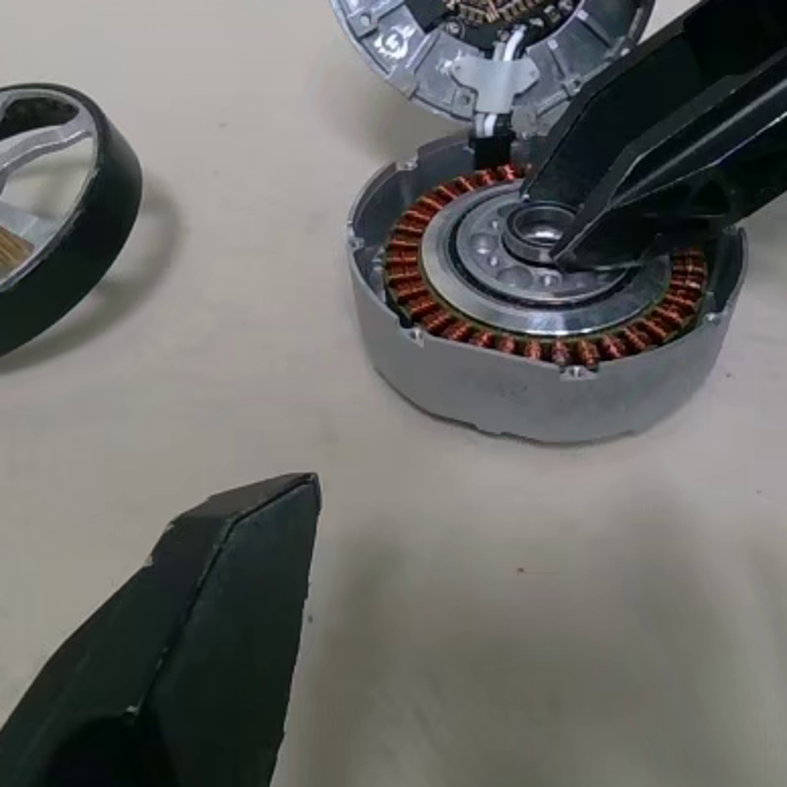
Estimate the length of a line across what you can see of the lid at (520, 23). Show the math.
True size ≈ 7.7 cm
Edges: (341, 23), (646, 23)
Size in pixels = 646 - 341 = 305 px
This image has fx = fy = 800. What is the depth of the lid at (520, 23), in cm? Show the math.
Depth = focal length * true size / size in pixels = 800 * 7.7 / 305 = 20.2 cm
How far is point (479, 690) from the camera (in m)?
0.140
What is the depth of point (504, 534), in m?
0.160
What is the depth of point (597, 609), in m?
0.151
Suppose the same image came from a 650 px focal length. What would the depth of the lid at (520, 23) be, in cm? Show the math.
Depth = focal length * true size / size in pixels = 650 * 7.7 / 305 = 16.4 cm
